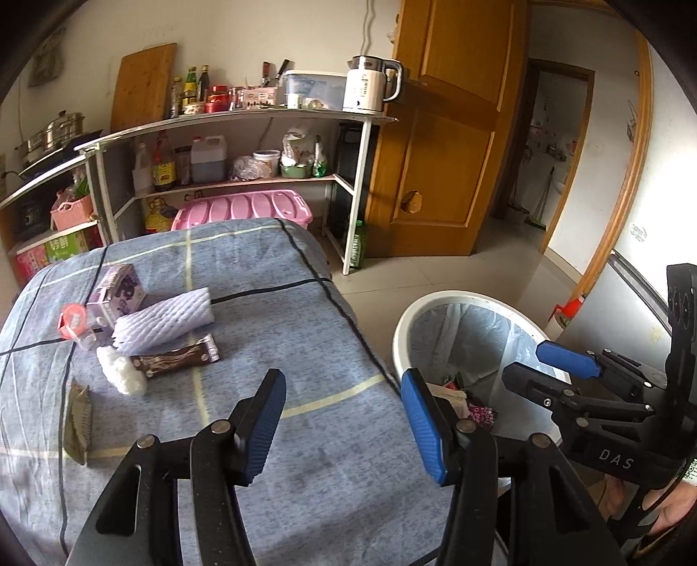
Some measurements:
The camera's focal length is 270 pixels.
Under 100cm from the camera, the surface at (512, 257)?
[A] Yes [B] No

B

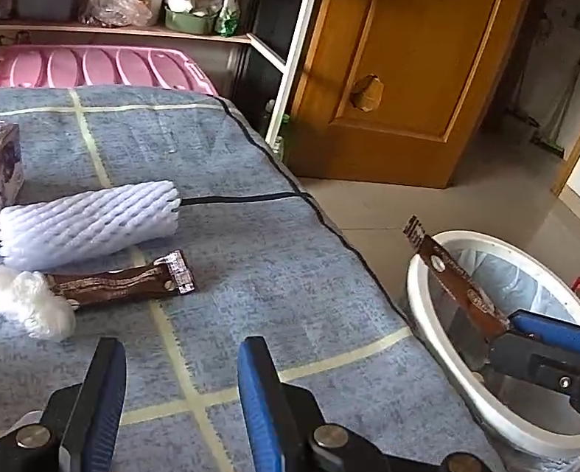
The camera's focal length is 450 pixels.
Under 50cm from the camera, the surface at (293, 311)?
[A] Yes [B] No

A

